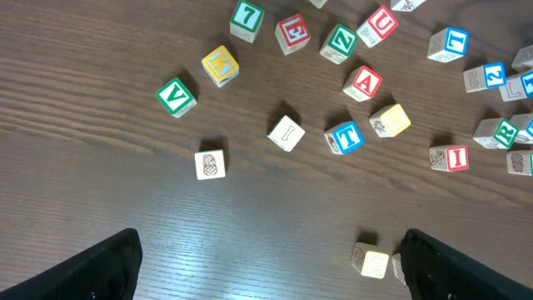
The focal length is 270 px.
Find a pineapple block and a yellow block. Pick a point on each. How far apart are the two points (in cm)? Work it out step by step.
Pineapple block: pixel (210, 165), depth ~ 29.4 cm
Yellow block: pixel (396, 122), depth ~ 32.3 cm
Gap in the image plane ~ 22.2 cm
Depth gap = 32.3 - 29.4 = 2.9 cm
Straight-line distance = sqrt(gap in the image plane**2 + depth gap**2) = sqrt(22.2**2 + 2.9**2) = 22.4 cm
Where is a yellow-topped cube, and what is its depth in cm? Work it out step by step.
Pixel: (221, 66)
Edge pixels: (211, 52), (231, 79)
Size in pixels = sqrt((231 - 211)**2 + (79 - 52)**2) = 34 px
True size ~ 3.5 cm
Depth = focal length * true size / size in pixels = 270 * 3.5 / 34 = 27.8 cm
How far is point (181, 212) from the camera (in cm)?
32.1
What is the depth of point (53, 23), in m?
0.299
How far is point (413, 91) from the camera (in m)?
0.357
